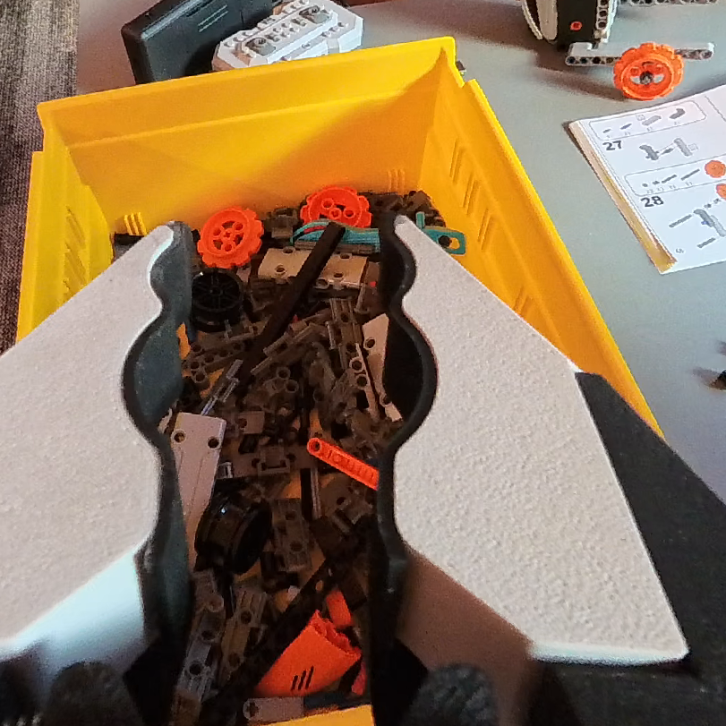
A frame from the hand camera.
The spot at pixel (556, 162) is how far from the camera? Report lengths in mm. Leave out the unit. 454
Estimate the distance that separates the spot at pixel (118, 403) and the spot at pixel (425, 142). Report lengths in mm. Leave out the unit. 347
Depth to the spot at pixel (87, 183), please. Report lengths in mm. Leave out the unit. 368
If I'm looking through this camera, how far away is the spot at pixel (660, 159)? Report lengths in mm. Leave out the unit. 453
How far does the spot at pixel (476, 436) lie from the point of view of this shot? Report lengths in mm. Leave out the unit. 87
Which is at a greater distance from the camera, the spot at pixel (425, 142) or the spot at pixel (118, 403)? spot at pixel (425, 142)
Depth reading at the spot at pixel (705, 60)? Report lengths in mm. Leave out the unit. 504
